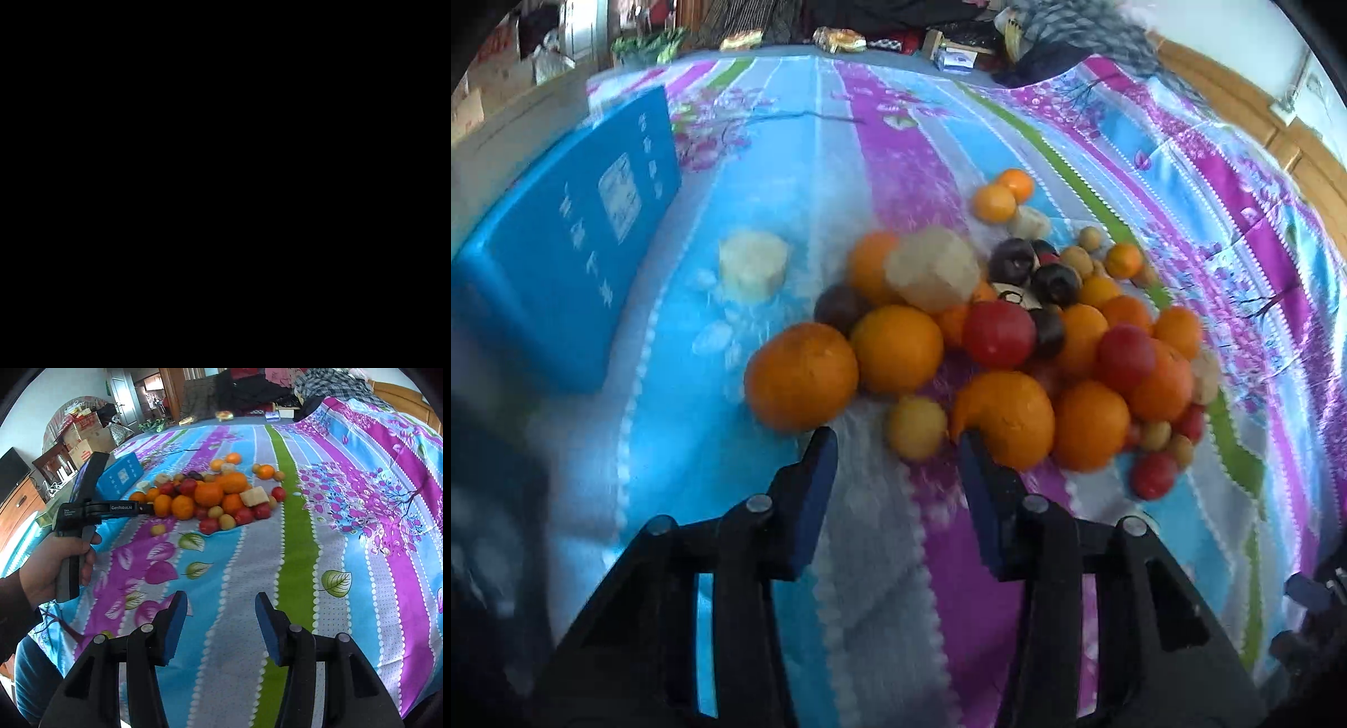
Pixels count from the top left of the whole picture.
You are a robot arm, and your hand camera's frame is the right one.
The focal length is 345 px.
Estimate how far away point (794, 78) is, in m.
0.378
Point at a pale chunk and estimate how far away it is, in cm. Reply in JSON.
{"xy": [753, 263], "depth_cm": 13.9}
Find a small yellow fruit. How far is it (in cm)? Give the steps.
Pixel: (916, 426)
Edges: (913, 395), (918, 462)
Size in pixels = √((918 − 913)² + (462 − 395)²) = 67 px
Real size ≈ 2.6 cm
Distance = focal length × real size ÷ size in pixels = 345 × 2.6 ÷ 67 = 13.4 cm
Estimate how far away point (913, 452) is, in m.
0.124
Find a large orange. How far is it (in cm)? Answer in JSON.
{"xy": [800, 384], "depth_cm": 10.2}
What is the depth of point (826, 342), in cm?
11.0
